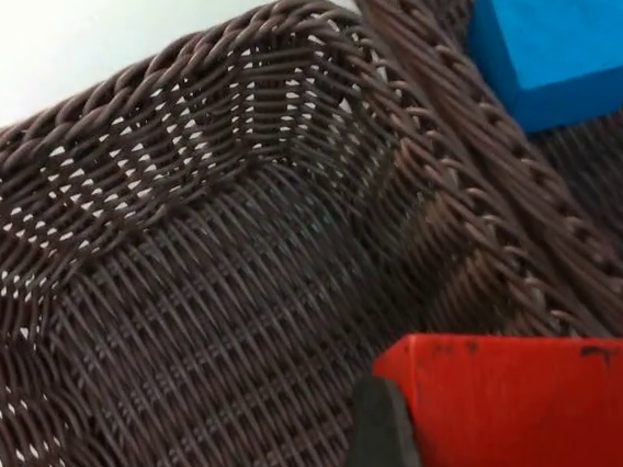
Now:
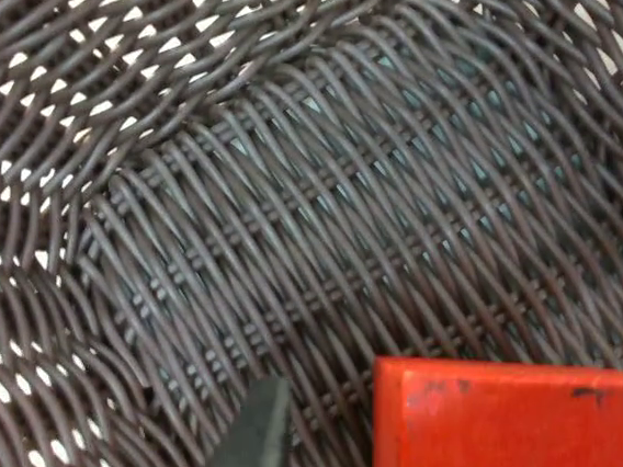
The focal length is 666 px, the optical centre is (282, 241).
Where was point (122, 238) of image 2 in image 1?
[77, 318]
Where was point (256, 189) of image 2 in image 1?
[164, 285]
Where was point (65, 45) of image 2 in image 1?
[45, 201]
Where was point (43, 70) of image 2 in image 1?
[31, 216]
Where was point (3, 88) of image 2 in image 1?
[6, 227]
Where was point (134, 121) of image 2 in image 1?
[87, 243]
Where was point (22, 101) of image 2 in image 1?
[17, 234]
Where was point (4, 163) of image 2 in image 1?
[4, 273]
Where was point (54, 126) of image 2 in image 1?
[36, 249]
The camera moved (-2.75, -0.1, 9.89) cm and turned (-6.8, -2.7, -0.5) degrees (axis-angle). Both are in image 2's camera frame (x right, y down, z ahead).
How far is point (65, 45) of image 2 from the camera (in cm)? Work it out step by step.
Same point in image 1: (45, 201)
Lens distortion: small
With the camera's turn undone = (45, 201) rotated by (6.8, 2.7, 0.5) degrees = (77, 120)
Parallax in y = 120 - 45 = 75 px
Pixels from centre = 120 - 241 = -121 px
Depth = (focal length * move down - pixels from centre * move ahead) / parallax = (666 * (-0.1) - (-121) * 9.89) / 75 = (-66.6 - (-1196.69)) / 75 = 1130.09 / 75 = 15.1 cm
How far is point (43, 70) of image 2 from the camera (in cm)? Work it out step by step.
Same point in image 1: (31, 216)
Lens distortion: small
With the camera's turn undone = (31, 216) rotated by (6.8, 2.7, 0.5) degrees = (64, 135)
Parallax in y = 135 - 70 = 65 px
Pixels from centre = 135 - 241 = -106 px
Depth = (focal length * move down - pixels from centre * move ahead) / parallax = (666 * (-0.1) - (-106) * 9.89) / 65 = (-66.6 - (-1048.34)) / 65 = 981.74 / 65 = 15.1 cm
